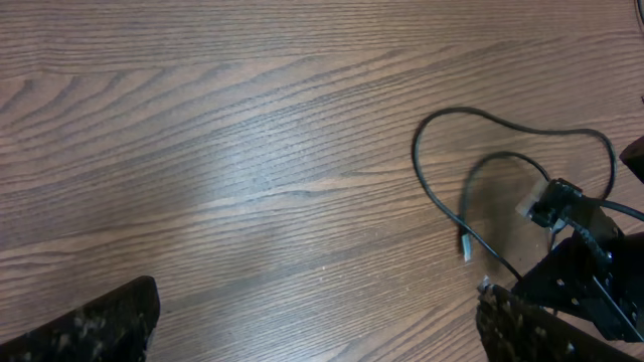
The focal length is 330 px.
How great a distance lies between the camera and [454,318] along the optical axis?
1.193 feet

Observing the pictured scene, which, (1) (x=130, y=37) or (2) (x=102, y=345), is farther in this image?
(1) (x=130, y=37)

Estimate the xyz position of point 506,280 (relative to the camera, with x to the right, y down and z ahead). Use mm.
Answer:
(221, 119, 392)

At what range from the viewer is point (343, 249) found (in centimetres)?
32.4

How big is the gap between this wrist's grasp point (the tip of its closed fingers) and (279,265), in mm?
215

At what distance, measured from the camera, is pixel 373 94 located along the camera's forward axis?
0.34 metres

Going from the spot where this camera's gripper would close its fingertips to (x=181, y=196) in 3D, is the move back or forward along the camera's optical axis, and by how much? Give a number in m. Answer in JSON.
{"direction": "forward", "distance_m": 0.182}

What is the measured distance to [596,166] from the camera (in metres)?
0.46

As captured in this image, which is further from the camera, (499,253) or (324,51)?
(499,253)

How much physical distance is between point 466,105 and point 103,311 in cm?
39.8

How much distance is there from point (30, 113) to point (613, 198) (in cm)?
67.9

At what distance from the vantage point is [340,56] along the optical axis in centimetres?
33.2

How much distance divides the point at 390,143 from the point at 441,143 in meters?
0.07

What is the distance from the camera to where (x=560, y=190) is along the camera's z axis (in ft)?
0.98

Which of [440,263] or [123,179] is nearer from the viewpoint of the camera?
[123,179]

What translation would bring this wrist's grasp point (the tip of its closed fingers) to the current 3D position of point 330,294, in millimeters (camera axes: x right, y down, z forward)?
(8, 75, 222)

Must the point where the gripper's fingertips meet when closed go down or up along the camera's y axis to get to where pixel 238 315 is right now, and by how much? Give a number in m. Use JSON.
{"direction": "down", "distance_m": 0.084}

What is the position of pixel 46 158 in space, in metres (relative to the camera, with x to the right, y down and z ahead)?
(-0.211, -0.018, 0.247)

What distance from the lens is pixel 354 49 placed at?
1.109 feet

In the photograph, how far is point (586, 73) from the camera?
0.46 metres

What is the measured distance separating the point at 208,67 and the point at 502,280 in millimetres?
398

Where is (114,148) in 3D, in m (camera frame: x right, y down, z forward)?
(-0.169, -0.027, 0.262)

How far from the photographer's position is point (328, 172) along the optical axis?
0.32m

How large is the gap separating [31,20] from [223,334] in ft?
0.96

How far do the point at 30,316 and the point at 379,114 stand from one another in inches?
13.42

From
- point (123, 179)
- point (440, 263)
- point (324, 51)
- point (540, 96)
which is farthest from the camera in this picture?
point (540, 96)

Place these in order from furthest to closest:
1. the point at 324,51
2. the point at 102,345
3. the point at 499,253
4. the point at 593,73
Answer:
the point at 593,73, the point at 499,253, the point at 324,51, the point at 102,345
